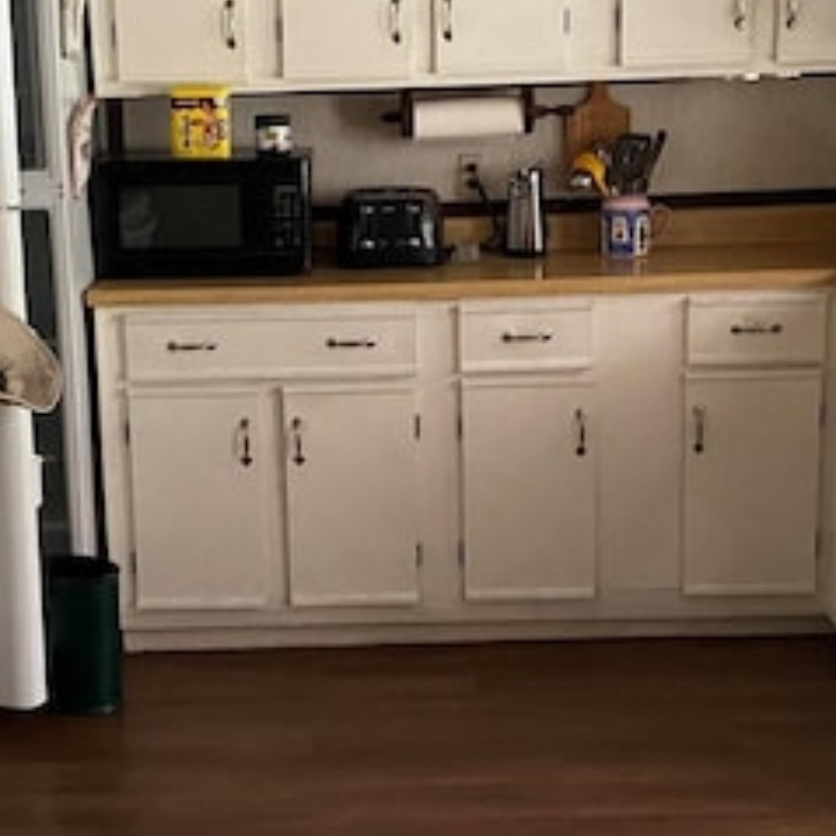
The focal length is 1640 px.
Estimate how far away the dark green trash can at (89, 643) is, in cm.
380.3
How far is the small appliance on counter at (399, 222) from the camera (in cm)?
421.9
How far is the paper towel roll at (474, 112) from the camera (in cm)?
432.4
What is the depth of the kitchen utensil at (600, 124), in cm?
447.3
